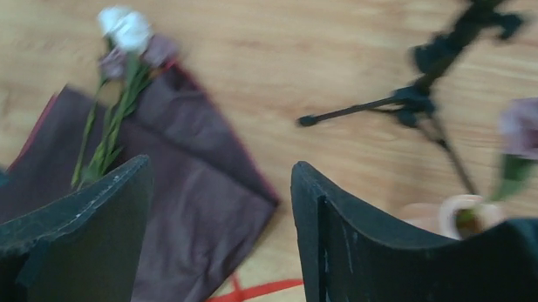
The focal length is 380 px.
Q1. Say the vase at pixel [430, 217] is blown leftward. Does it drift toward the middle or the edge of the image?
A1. the middle

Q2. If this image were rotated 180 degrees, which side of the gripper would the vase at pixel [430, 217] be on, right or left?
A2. left

